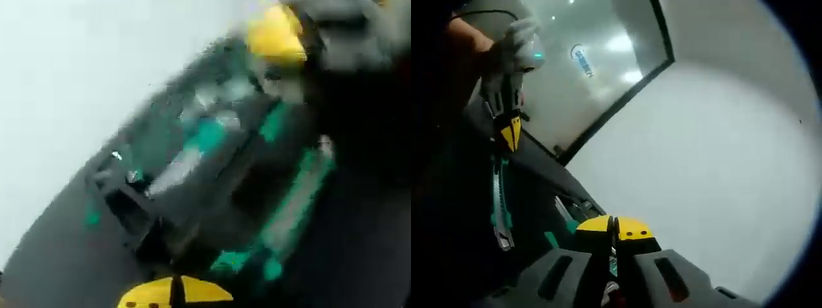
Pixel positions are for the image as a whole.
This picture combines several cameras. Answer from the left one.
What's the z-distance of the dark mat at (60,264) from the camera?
9.9 inches

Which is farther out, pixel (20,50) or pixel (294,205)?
Pixel (20,50)

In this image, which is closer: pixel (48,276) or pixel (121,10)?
Pixel (48,276)

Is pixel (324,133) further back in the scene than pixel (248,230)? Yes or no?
Yes

